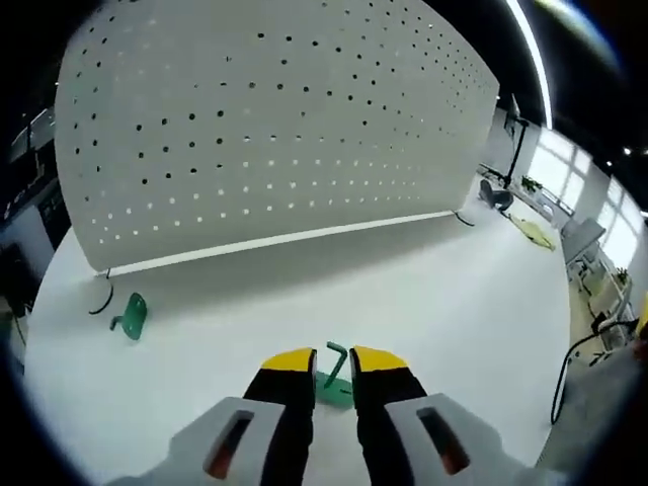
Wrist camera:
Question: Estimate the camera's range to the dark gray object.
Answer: 66 cm

